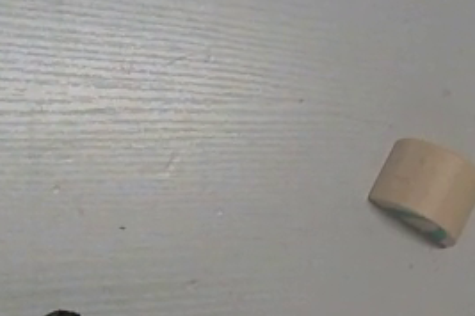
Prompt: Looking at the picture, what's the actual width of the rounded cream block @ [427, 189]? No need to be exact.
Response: Width-wise, the rounded cream block @ [427, 189] comes in at 4 centimeters.

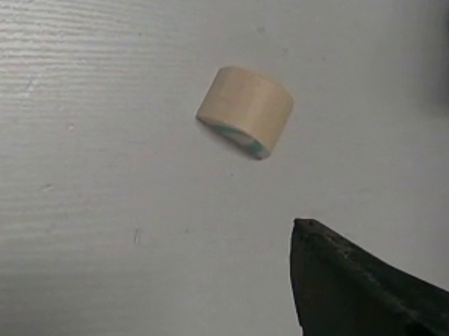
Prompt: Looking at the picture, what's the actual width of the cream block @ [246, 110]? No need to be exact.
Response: Width-wise, the cream block @ [246, 110] comes in at 4 centimeters.

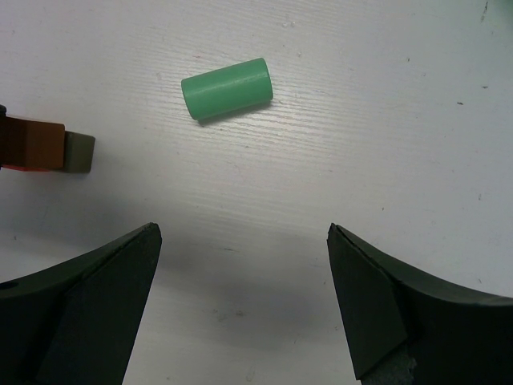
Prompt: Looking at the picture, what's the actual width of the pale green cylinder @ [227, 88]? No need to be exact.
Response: Width-wise, the pale green cylinder @ [227, 88] comes in at 3 centimeters.

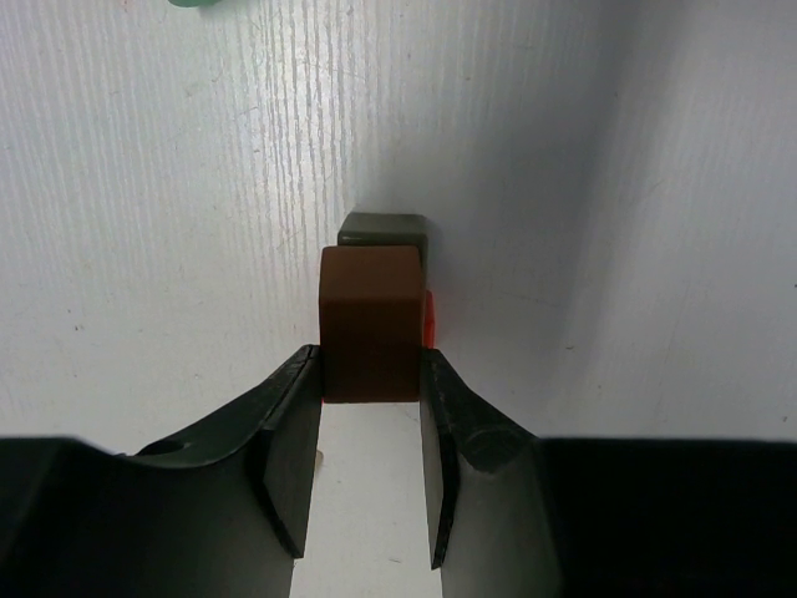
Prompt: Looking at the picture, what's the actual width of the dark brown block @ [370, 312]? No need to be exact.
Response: Width-wise, the dark brown block @ [370, 312] comes in at 3 centimeters.

